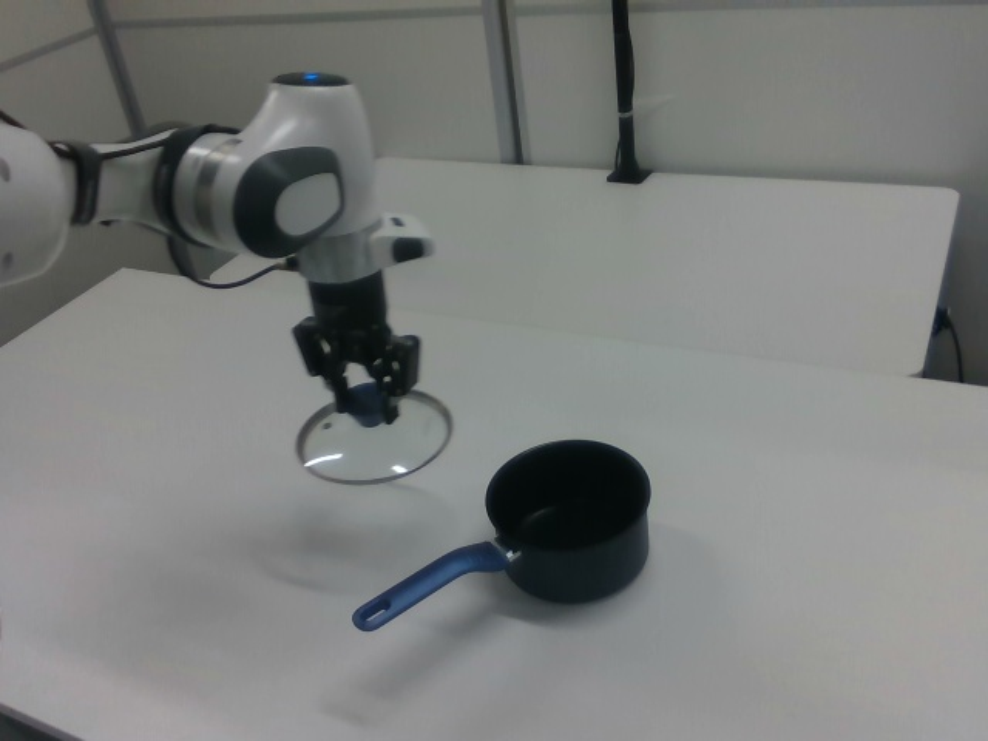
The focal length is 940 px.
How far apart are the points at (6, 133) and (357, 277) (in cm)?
35.3
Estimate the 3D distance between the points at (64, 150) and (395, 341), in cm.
34.0
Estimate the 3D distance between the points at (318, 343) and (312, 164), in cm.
25.7
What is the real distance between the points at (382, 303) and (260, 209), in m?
0.197
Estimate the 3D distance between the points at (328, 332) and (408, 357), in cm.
9.2
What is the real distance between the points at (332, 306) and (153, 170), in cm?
20.0
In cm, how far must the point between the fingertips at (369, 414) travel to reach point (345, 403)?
3.0
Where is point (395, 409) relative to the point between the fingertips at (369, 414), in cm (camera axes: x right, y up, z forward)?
3.1, 0.6, -3.1
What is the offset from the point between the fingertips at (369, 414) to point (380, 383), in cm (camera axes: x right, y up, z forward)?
1.8, 3.4, -5.0
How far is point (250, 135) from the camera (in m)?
0.766
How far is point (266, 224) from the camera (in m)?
0.751
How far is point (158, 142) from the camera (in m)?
0.792
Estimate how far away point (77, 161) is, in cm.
72.5
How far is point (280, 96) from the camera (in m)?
0.781
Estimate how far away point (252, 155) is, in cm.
74.8
